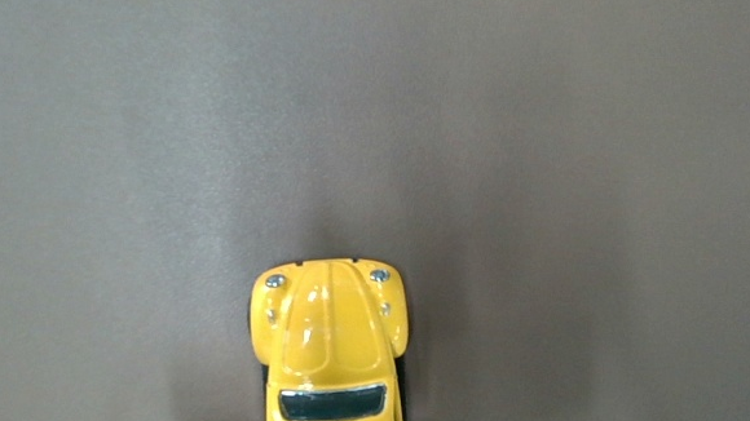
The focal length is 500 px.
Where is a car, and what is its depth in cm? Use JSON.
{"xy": [329, 318], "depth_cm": 14.7}
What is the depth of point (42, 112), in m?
0.152
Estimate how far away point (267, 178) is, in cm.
15.8
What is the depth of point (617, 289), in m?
0.169
